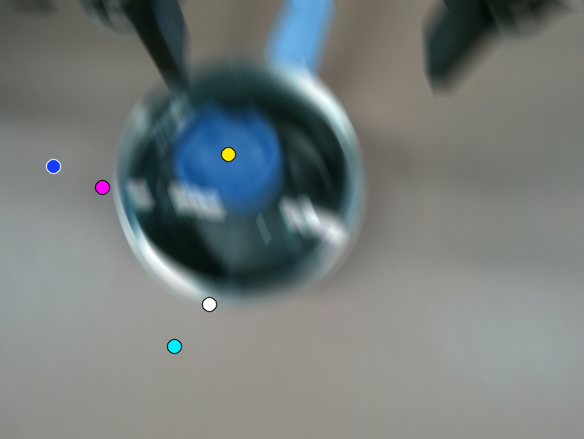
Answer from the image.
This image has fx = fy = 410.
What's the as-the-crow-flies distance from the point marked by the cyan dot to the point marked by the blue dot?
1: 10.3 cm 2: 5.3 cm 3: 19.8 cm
3
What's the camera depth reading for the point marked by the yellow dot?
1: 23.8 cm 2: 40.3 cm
1
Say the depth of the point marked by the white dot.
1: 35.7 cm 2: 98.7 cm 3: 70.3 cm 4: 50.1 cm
1
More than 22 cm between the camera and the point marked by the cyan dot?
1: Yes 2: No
1
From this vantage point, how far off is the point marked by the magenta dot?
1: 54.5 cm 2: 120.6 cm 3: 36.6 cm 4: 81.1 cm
3
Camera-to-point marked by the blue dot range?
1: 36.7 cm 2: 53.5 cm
1
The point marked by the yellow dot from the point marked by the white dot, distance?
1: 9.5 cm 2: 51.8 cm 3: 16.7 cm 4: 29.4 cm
3
